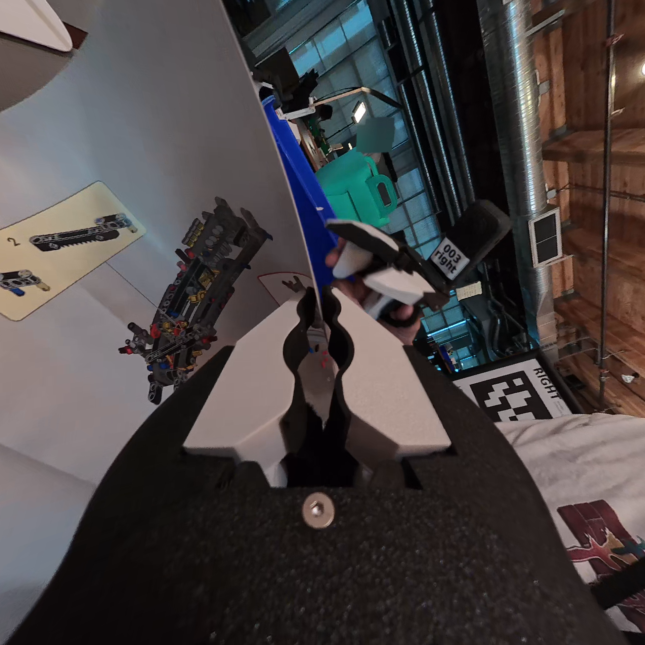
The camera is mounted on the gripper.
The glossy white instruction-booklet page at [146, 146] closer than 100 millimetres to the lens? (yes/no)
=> No
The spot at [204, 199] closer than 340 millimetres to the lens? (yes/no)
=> Yes
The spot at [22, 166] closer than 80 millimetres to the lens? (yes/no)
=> No
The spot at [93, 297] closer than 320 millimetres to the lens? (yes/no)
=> Yes
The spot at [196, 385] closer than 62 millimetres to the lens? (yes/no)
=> No
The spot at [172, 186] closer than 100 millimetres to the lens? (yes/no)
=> No
